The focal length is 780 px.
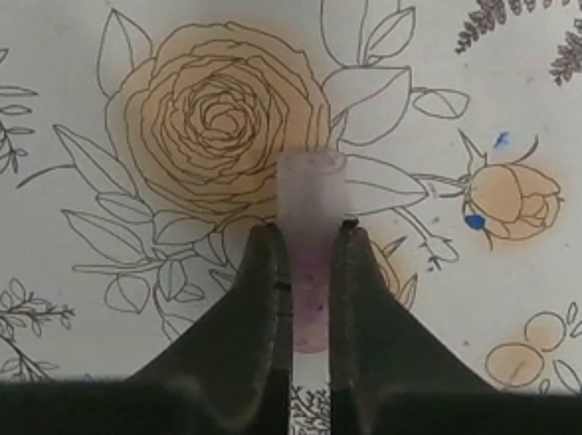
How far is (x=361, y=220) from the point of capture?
15.2 cm

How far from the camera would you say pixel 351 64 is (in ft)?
0.450

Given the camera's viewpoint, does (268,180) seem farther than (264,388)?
Yes

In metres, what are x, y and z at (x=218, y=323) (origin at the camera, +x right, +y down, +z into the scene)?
(-0.009, 0.013, 0.098)

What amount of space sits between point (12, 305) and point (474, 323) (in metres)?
0.094

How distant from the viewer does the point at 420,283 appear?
15.8cm

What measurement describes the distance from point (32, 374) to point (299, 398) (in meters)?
0.090

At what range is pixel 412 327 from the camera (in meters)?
0.096

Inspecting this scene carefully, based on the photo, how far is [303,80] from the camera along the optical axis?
13.9cm

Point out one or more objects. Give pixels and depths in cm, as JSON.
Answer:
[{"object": "small translucent purplish pen cap", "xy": [309, 192], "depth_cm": 14.8}]

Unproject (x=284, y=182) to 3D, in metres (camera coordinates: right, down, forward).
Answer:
(-0.001, -0.007, 0.148)

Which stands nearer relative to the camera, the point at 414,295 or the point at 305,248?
the point at 305,248

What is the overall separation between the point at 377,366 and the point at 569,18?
8.1cm

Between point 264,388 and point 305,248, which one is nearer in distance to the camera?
point 264,388

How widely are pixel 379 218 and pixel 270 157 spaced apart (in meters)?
0.024

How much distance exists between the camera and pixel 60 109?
0.142m

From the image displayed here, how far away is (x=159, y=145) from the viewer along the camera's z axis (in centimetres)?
14.5

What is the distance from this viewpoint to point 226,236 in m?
0.153
